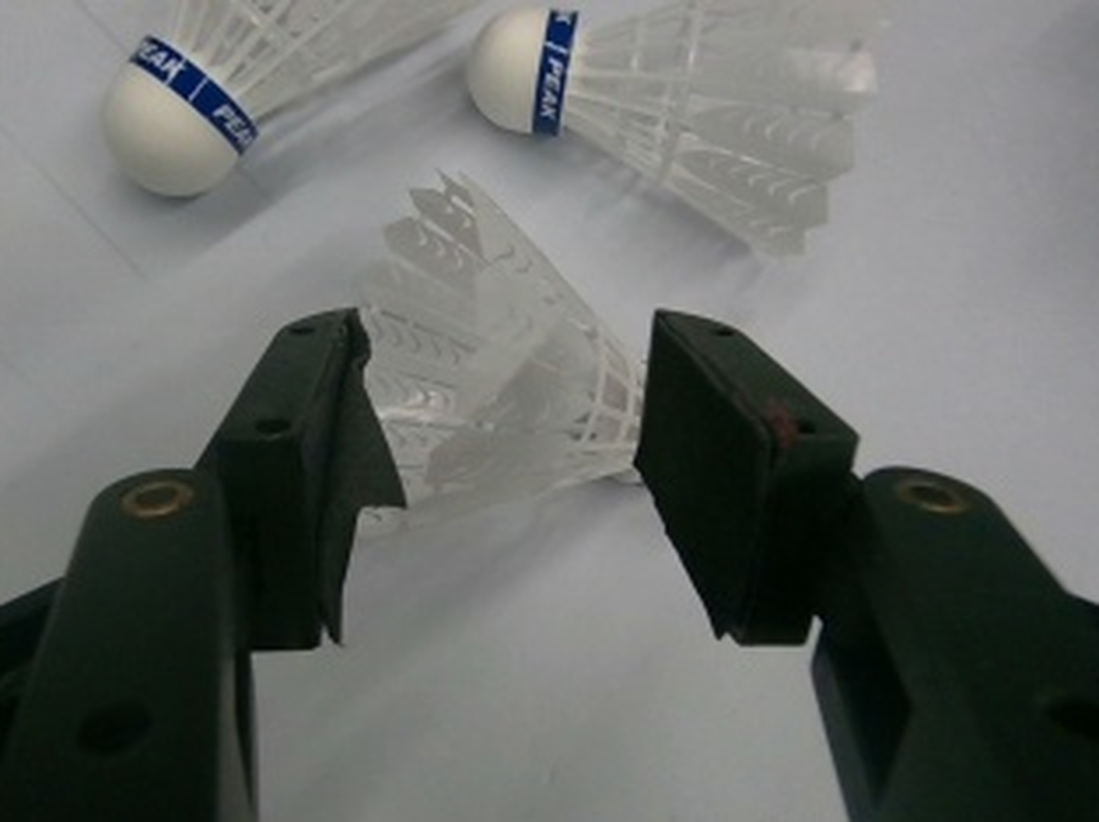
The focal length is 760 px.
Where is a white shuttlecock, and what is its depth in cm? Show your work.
Position in the image: (715, 89)
Opposite edges: (505, 125), (852, 125)
Apparent size = 852 − 505 = 347 px
Physical size ≈ 7.0 cm
Depth = focal length × physical size / apparent size = 760 × 7.0 / 347 = 15.3 cm
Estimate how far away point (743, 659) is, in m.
0.166
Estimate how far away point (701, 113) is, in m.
0.149
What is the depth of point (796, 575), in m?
0.084
